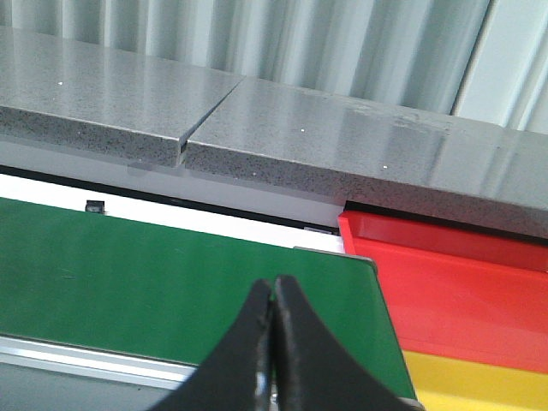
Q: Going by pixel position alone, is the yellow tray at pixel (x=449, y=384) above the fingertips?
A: No.
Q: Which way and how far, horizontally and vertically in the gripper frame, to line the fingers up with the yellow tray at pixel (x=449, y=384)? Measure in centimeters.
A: It's 14.0 centimeters right and 19.3 centimeters down.
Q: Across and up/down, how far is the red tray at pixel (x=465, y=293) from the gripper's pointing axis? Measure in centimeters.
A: The gripper should go 21.8 centimeters right and 20.7 centimeters down.
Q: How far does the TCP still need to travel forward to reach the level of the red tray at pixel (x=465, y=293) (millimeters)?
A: 323 millimeters.
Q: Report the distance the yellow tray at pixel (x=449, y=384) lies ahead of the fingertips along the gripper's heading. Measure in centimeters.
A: 17.2 centimeters.
